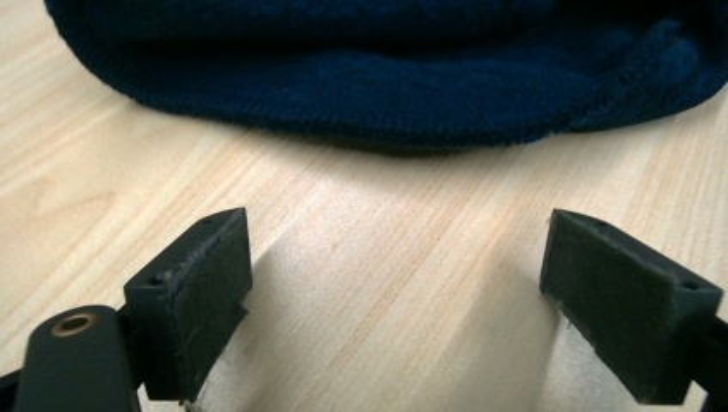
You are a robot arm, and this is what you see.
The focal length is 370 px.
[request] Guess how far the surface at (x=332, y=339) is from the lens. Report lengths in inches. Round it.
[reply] about 4 in
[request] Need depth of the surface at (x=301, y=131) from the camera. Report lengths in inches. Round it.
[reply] about 5 in
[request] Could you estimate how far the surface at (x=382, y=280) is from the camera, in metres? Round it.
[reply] about 0.11 m
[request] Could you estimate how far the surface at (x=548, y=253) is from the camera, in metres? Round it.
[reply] about 0.09 m
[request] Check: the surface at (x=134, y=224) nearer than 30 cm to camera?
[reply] yes
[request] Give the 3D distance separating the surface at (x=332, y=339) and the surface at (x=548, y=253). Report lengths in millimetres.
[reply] about 58 mm
